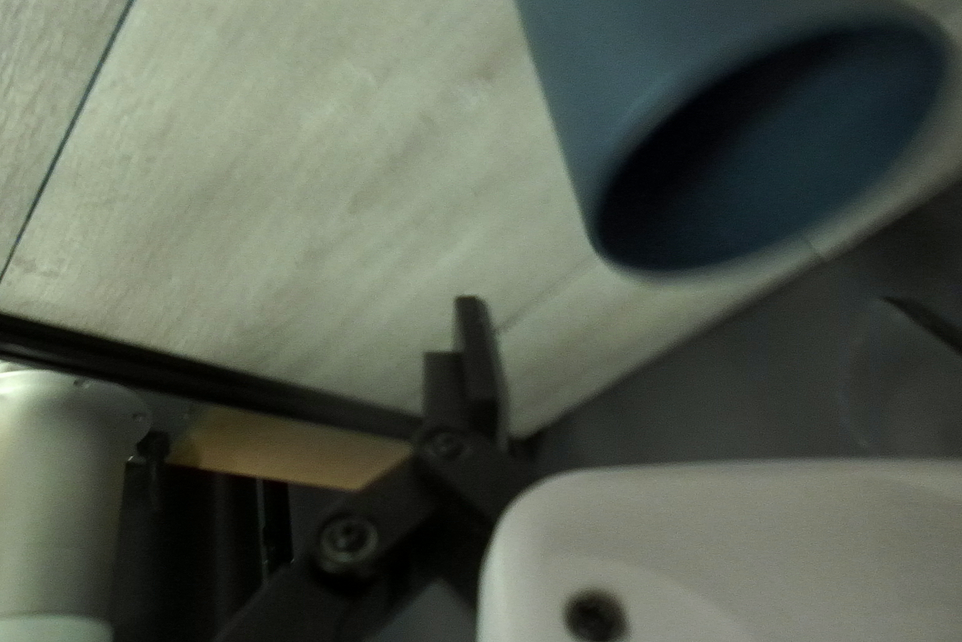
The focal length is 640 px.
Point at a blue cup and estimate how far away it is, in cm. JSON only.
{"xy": [602, 107], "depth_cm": 14.7}
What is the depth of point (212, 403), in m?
0.453
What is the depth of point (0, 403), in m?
0.396
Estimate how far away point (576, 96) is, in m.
0.160
